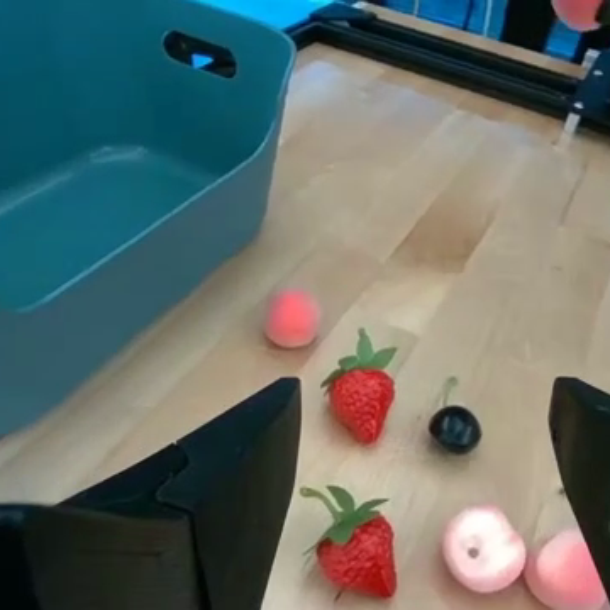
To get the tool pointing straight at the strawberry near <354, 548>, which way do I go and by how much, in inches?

left 0.6, then down 4.0

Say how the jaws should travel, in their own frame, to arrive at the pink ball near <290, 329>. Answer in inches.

left 2.0, then down 2.2, then forward 7.2

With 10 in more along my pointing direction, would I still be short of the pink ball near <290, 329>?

No.

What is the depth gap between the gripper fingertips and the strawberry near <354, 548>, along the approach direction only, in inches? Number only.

2.7

